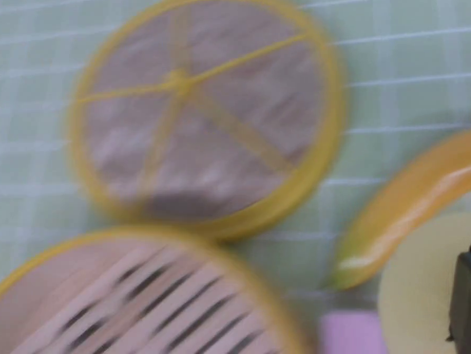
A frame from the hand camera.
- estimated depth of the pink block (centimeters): 26.2
